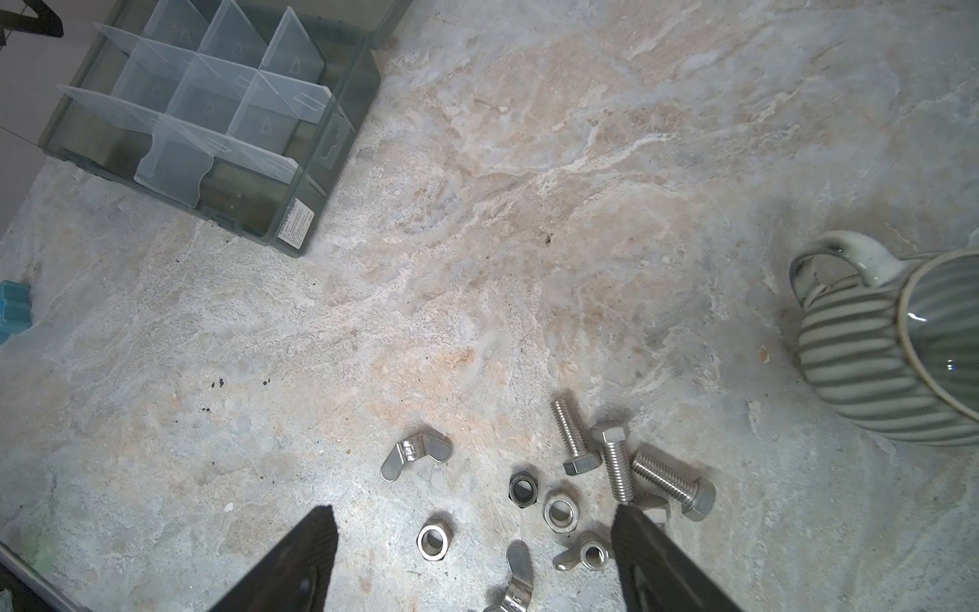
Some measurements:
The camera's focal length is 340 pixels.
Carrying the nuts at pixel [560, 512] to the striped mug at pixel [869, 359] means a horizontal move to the right in the frame.
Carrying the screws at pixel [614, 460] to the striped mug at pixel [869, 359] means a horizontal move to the right in the frame.
